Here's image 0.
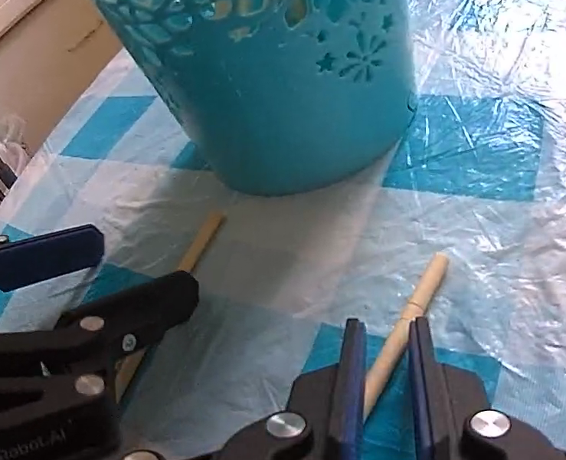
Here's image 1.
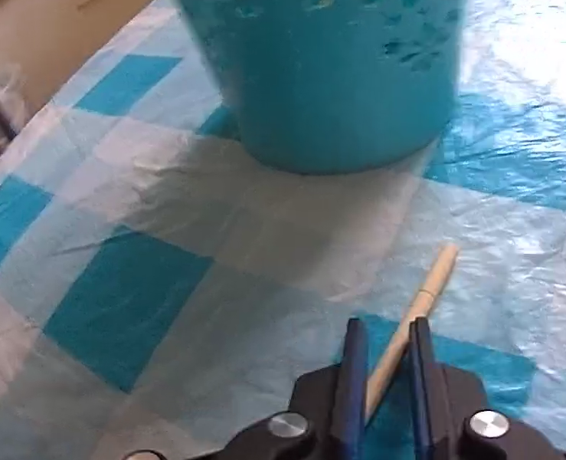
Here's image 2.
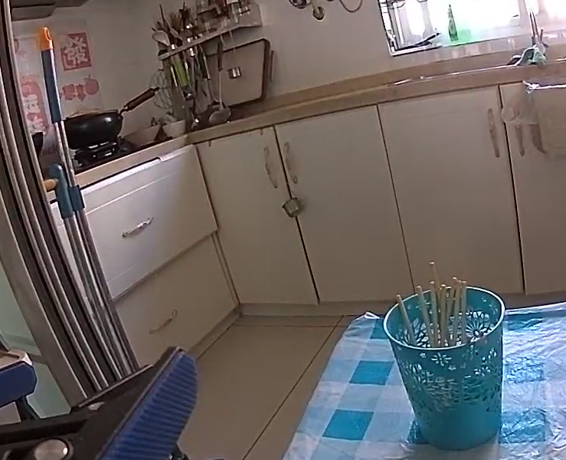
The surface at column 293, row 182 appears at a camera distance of 1.592 meters.
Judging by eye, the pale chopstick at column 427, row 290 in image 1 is 0.134 meters from the camera.
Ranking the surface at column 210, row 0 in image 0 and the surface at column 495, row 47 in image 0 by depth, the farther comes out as the surface at column 495, row 47 in image 0.
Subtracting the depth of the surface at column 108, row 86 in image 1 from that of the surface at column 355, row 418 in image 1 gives -0.192 meters.
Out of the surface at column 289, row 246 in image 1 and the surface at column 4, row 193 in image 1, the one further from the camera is the surface at column 4, row 193 in image 1.
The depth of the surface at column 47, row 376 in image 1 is 0.154 meters.
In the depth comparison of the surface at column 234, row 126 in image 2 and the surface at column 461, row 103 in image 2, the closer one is the surface at column 461, row 103 in image 2.
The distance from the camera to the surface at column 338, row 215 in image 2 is 1.561 meters.
